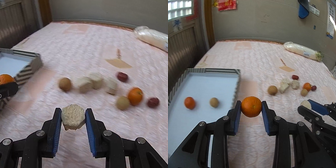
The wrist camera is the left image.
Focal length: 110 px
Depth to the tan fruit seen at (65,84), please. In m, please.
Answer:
0.214 meters.
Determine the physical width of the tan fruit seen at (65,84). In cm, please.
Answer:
That'd be about 3.0 centimeters.
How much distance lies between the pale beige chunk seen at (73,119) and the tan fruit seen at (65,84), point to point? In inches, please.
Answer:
Just about 4.4 inches.
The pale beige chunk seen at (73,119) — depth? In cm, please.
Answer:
The camera is 11.0 centimeters from the pale beige chunk seen at (73,119).
